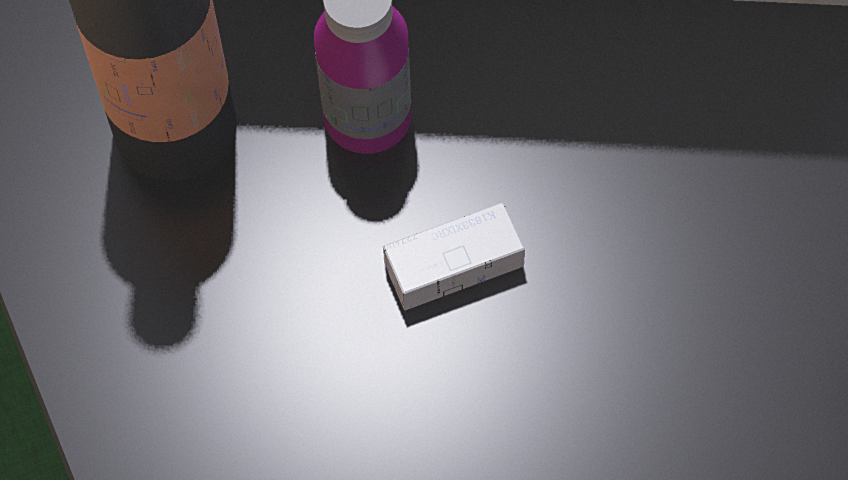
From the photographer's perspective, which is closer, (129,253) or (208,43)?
(208,43)

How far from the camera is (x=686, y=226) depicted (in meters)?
0.965

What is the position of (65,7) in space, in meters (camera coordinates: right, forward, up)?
(-0.180, 1.023, 0.117)

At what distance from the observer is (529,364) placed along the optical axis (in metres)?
0.936

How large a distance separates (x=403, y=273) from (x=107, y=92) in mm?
157

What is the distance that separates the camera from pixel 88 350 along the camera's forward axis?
94.3 centimetres

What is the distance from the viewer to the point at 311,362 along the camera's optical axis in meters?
0.939

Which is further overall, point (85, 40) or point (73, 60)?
point (73, 60)

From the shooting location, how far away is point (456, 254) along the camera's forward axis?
0.938 meters

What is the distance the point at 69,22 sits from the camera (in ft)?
3.344

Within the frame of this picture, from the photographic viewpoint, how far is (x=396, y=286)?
3.100 ft

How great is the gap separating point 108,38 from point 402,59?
13.9 cm

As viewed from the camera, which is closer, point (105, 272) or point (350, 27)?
point (350, 27)

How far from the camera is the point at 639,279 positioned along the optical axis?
3.129ft

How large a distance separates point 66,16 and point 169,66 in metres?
0.155

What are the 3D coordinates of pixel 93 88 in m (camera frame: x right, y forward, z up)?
(-0.162, 1.003, 0.074)

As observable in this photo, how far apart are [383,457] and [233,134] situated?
179mm
